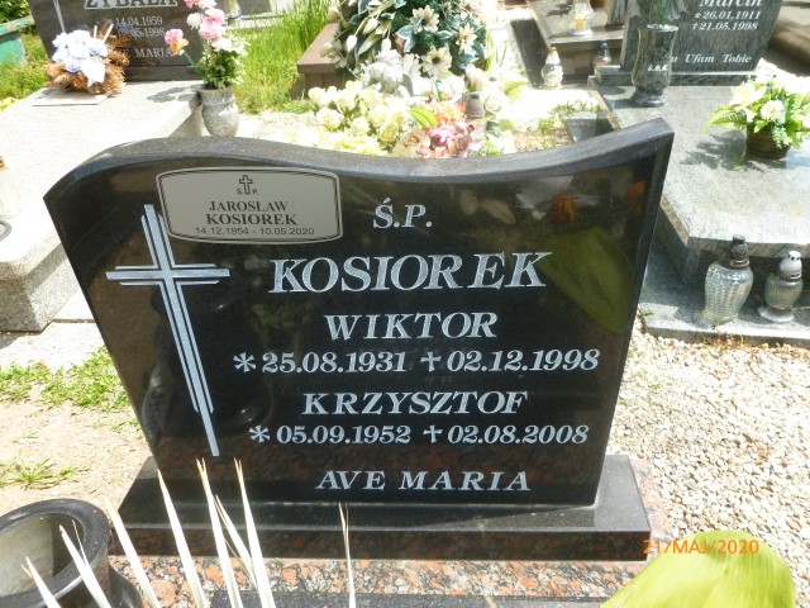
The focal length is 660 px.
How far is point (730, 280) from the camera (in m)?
1.74
